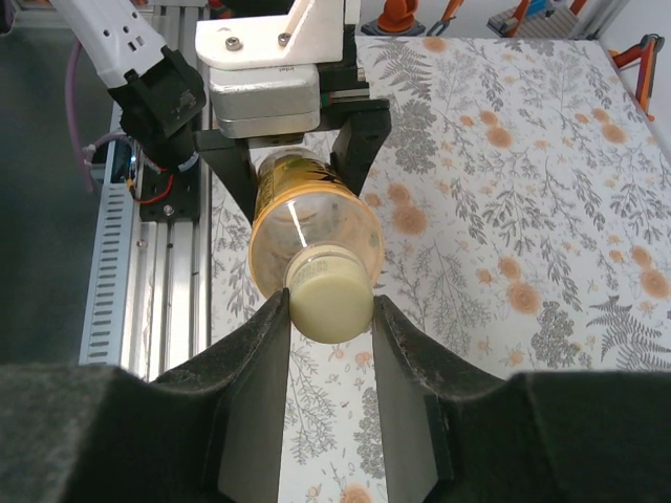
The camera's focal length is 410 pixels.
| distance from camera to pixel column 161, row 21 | 66.0 centimetres |
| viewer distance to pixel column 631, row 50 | 75.1 centimetres |
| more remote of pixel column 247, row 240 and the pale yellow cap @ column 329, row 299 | Pixel column 247, row 240 |
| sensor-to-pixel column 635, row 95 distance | 73.8 centimetres |
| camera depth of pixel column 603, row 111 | 68.9 centimetres |
